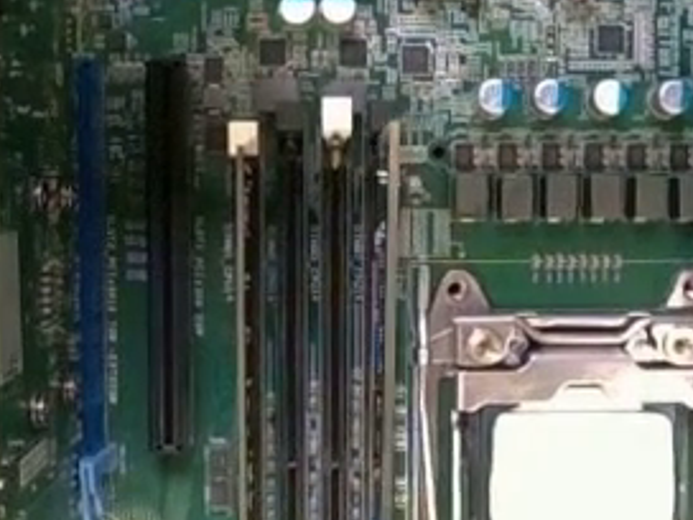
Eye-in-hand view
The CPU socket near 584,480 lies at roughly 9.2 in from the camera.
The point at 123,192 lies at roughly 9.2 in from the camera.
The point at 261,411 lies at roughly 9.2 in from the camera.
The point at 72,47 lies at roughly 8.6 in from the camera.
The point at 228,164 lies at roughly 9.2 in from the camera.
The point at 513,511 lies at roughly 9.2 in from the camera.
